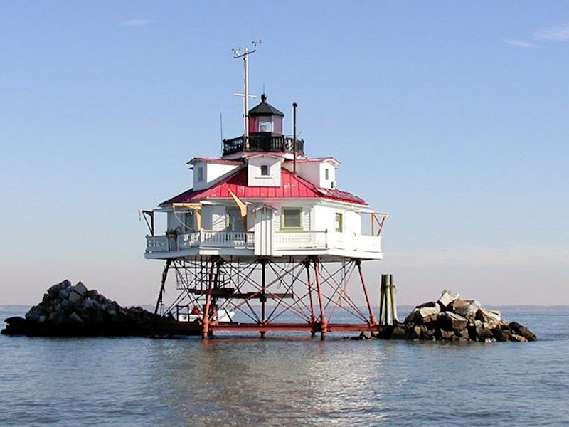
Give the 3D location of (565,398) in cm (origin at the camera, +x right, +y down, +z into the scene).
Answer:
(849, 559, 3065)

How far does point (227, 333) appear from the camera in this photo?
2393 inches

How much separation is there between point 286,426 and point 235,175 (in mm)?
27412

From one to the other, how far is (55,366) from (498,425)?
18.9 m

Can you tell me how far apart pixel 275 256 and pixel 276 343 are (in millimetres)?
4224

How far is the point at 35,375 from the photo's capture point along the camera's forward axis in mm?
35179

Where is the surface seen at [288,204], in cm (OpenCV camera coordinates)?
(18, -42, 4766)

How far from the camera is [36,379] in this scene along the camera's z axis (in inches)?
1335

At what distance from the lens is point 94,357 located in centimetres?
4125

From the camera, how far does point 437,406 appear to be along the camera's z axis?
28068 millimetres

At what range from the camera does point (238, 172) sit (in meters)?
50.3

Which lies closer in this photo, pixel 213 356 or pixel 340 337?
pixel 213 356

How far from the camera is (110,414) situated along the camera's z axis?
2584 cm

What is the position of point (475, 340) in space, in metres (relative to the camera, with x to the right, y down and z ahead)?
(9.65, 6.42, 51.12)

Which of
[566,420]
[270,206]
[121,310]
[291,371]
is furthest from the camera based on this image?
[121,310]

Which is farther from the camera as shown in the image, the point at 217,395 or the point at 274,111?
the point at 274,111

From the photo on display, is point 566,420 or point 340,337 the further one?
point 340,337

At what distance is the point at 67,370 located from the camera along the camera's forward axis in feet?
120

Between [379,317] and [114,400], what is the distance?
27.5 meters

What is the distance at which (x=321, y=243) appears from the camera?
4671 cm

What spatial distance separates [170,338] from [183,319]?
9188 mm

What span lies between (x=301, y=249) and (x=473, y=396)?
57.8ft

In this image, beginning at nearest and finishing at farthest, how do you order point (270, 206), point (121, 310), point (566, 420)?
point (566, 420) → point (270, 206) → point (121, 310)
